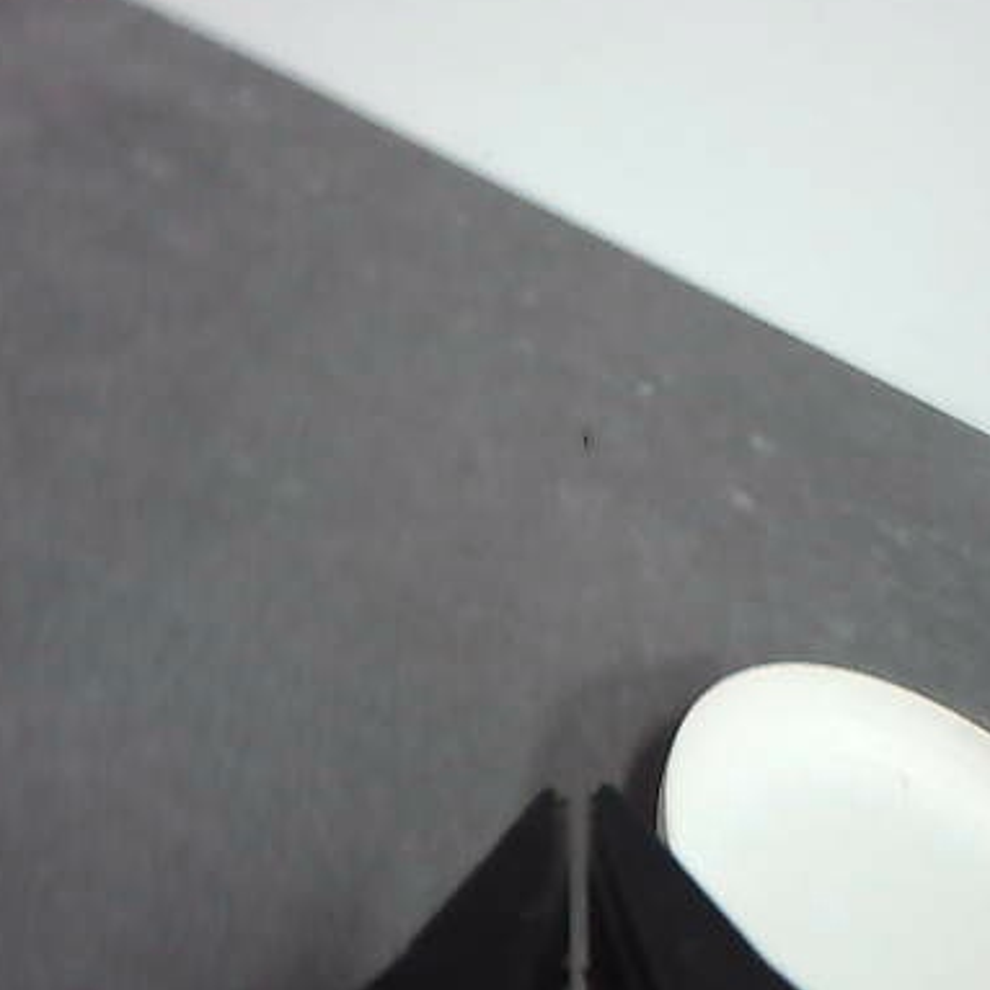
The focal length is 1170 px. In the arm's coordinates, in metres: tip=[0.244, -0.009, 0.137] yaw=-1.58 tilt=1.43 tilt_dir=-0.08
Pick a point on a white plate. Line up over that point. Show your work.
White plate: at (978, 952)
Spot straight below the gripper: below the image
Error right in the image ~ 0.185 m
Error up in the image ~ 0.144 m
Image right, in the arm's axes = (cos(yaw), sin(yaw)) = (cos(-1.58), sin(-1.58)) = (-0.009, -1.000)
Image up, in the arm's axes = (-sin(yaw), cos(yaw)) = (1.000, -0.009)
Move = error right * image right + error up * image up = 0.185 * (-0.009, -1.000) + 0.144 * (1.000, -0.009) = (0.142, -0.186) m
Goal = tip + move = (0.244, -0.009) + (0.142, -0.186) = (0.386, -0.195) m
Distance to move = sqrt(0.142**2 + (-0.186)**2) = 0.234 m
Lined up before moving (within 0.02 m)? 0.234 >= 0.02, so no
